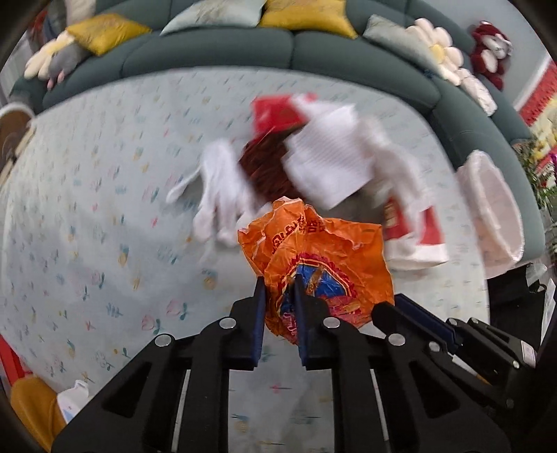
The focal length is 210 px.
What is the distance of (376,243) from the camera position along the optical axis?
13.0 cm

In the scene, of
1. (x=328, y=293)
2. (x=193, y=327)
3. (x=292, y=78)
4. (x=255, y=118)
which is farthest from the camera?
(x=292, y=78)

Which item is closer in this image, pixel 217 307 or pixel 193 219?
pixel 217 307

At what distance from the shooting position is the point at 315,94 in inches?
12.35

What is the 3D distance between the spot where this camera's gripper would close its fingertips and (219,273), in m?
0.07

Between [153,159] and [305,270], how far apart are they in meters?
0.22

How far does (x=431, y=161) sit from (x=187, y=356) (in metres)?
0.40

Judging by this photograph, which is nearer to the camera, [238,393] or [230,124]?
[238,393]

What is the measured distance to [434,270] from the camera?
20.3cm

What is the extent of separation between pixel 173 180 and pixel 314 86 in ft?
0.97

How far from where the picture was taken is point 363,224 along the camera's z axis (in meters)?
0.14

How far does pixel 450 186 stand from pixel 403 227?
20.3 cm

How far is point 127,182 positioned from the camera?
20.2 cm

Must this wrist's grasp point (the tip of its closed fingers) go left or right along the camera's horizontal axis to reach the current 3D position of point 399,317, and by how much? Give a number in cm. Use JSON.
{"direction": "right", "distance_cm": 6.6}

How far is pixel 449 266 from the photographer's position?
20.8 cm

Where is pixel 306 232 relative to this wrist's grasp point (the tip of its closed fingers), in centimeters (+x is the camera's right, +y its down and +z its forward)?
(1.7, -3.1, 0.0)

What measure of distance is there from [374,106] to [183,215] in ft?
1.21

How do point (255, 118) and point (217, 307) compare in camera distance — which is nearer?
point (217, 307)

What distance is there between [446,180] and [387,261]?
23.4 cm

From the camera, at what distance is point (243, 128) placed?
25.6 cm

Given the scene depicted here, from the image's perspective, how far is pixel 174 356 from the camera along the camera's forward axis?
0.191 feet

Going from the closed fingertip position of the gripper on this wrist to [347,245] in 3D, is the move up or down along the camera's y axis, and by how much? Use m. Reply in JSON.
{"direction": "up", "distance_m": 0.023}

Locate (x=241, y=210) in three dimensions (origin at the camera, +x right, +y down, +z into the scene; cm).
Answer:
(-3.3, -1.4, 18.7)

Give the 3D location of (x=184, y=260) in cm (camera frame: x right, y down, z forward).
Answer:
(-8.5, 3.0, 17.7)

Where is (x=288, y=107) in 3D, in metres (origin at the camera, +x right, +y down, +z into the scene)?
(0.010, -0.132, 0.213)

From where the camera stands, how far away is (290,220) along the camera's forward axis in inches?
4.59

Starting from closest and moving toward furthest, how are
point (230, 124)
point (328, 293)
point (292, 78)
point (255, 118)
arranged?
point (328, 293) < point (255, 118) < point (230, 124) < point (292, 78)
